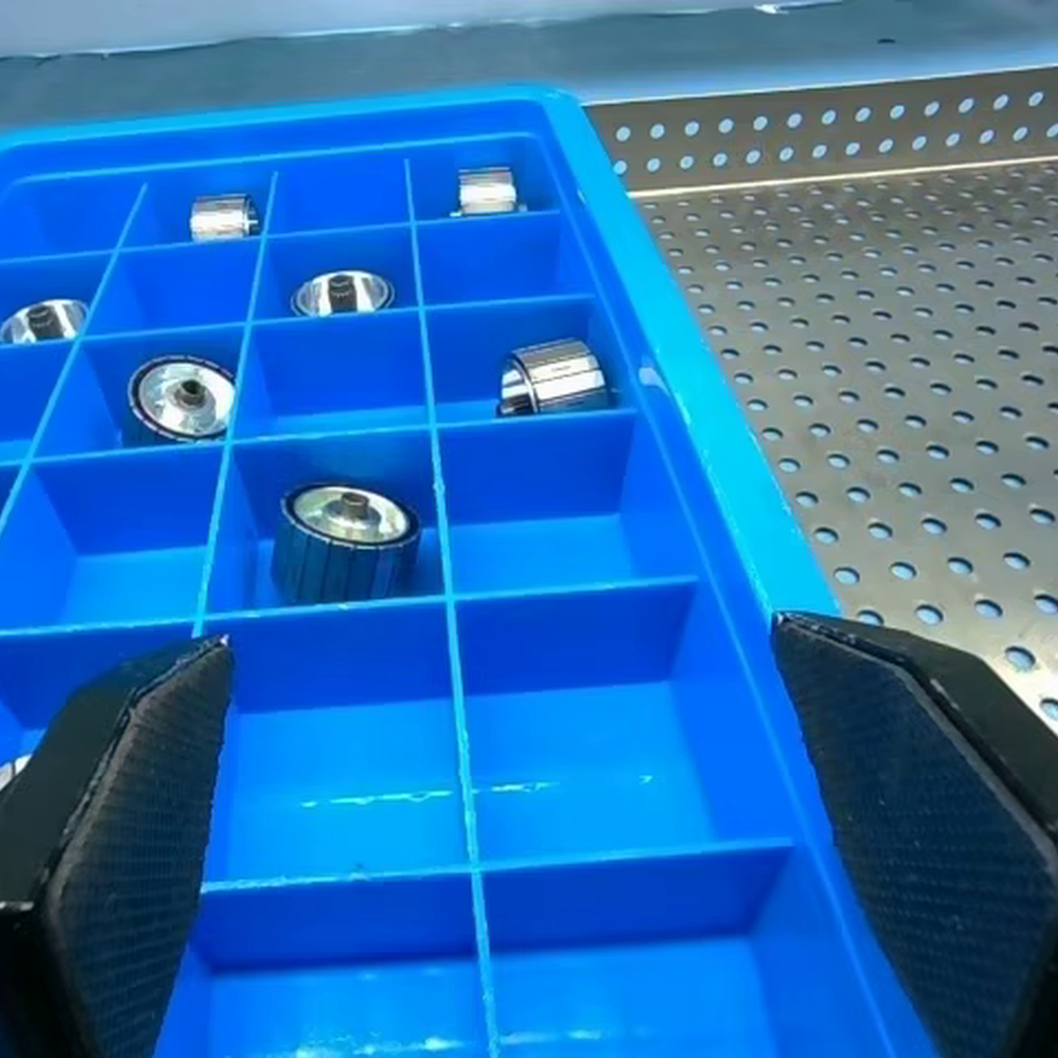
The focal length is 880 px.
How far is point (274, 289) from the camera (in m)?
0.314
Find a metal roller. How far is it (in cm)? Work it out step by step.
Location: (347, 541)
Edges: (276, 544), (417, 544)
Span in the image = 417 - 276 = 141 px
Actual span ≈ 3.4 cm
Distance = focal length · actual span / span in the image = 880 · 3.4 / 141 = 21.2 cm
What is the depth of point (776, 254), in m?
0.368
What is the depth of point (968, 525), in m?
0.252
